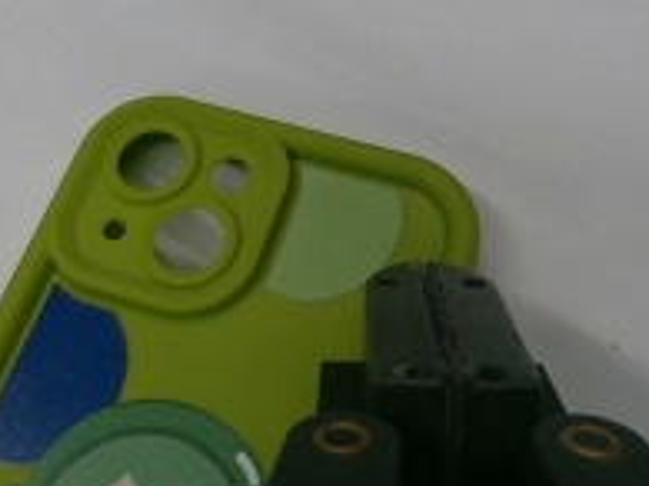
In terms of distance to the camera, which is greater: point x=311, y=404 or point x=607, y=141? point x=607, y=141
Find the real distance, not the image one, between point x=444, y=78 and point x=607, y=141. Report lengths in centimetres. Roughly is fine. 3 centimetres
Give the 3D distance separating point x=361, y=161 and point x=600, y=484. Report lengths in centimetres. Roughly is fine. 8 centimetres
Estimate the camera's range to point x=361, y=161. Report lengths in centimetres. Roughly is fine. 13 centimetres
